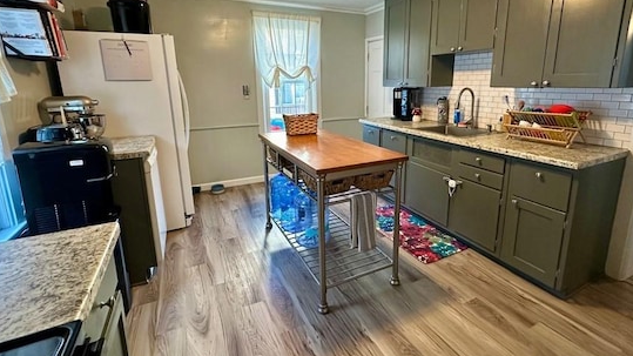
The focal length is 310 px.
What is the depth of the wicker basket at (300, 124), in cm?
276.0
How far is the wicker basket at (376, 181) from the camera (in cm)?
203.1
